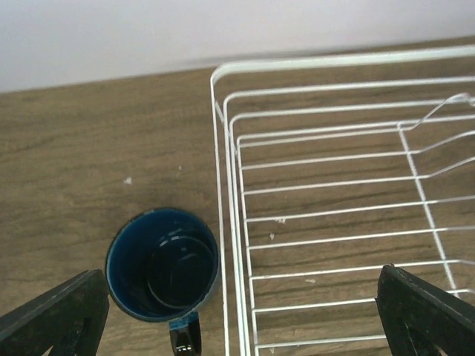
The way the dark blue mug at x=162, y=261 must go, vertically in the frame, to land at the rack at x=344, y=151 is up.
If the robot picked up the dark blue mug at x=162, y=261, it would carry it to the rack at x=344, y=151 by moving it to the right in the frame.
